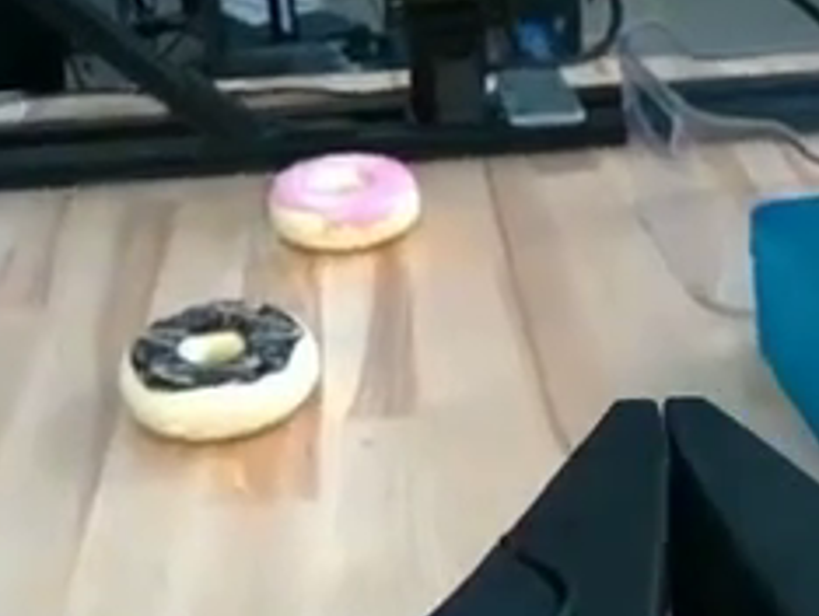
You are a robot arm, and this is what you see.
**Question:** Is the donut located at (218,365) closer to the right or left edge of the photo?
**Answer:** Left.

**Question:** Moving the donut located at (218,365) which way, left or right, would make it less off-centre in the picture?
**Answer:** Right.

